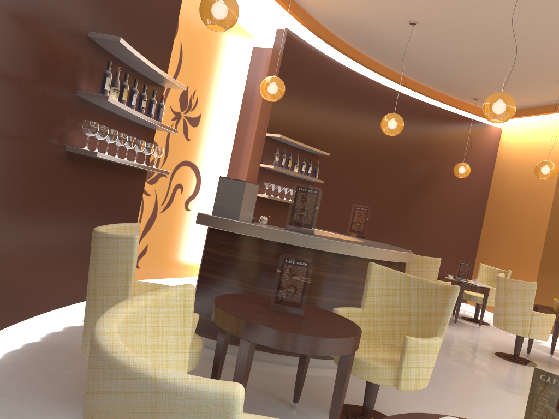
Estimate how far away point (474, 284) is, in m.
7.79
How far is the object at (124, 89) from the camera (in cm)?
407.1
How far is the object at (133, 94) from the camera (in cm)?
423.5
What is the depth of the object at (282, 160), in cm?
707.9
